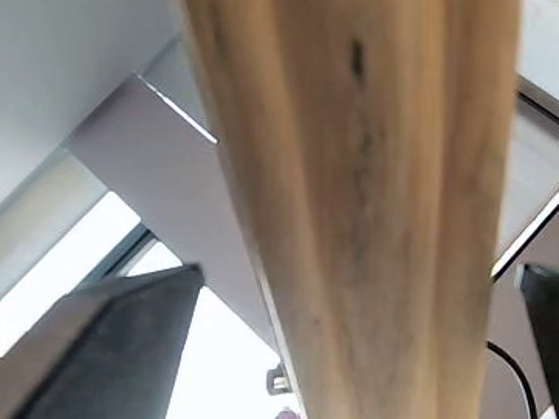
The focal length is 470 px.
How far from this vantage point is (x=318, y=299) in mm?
74

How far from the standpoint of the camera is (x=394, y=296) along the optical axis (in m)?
0.073

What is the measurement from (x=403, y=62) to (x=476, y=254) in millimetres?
33

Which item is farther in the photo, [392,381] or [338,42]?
[392,381]

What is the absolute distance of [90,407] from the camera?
66 mm

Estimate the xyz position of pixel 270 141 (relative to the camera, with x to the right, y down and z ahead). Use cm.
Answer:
(-0.1, -0.9, 6.4)

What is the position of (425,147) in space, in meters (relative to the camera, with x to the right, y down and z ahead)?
(0.020, -0.008, 0.063)

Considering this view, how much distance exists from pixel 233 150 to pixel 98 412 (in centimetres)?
4.1

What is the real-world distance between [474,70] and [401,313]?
0.038 metres

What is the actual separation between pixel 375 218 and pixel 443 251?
1.3cm

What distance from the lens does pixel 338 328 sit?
7.6 centimetres

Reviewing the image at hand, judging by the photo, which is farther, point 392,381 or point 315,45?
point 392,381

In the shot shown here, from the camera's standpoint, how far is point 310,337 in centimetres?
7.7

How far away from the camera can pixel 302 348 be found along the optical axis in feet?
0.259

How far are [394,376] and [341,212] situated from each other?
0.034 metres

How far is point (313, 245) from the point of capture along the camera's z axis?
6.9 cm

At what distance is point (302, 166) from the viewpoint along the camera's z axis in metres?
0.064

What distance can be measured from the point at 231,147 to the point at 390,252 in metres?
0.028

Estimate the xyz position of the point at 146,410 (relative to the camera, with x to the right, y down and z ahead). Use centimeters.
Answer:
(-2.2, 3.3, 7.8)

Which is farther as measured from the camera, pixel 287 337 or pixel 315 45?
pixel 287 337

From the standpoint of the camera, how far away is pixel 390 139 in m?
0.063
